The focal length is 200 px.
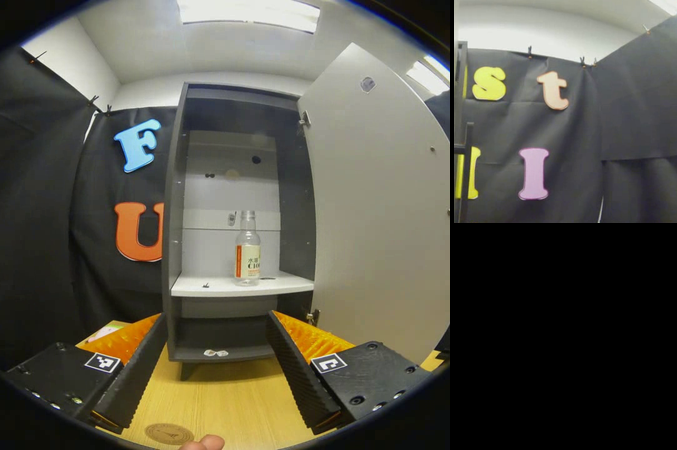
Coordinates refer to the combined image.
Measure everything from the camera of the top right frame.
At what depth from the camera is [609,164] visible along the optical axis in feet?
3.051

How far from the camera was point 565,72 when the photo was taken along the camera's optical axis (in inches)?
46.58

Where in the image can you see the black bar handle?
(466, 190)

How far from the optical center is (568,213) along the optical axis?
81.8cm

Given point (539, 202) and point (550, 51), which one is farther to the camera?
point (550, 51)

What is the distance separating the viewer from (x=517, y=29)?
1263mm

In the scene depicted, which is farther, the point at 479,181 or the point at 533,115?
the point at 533,115

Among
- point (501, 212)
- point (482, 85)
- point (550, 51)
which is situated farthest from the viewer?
point (550, 51)

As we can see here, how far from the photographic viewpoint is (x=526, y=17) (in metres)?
1.364

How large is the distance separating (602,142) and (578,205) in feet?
1.208

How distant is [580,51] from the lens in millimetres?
1324

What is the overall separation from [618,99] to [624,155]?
0.313 meters

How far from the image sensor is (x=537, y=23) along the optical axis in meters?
1.348

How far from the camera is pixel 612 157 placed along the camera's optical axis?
0.926 meters

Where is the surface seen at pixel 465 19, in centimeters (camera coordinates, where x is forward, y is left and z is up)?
(119.6, 61.8, 84.4)

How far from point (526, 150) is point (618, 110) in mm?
525

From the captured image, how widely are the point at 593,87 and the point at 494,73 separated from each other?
1.925 ft

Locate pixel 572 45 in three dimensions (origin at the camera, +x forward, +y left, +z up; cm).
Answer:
(133.4, -10.8, 52.4)
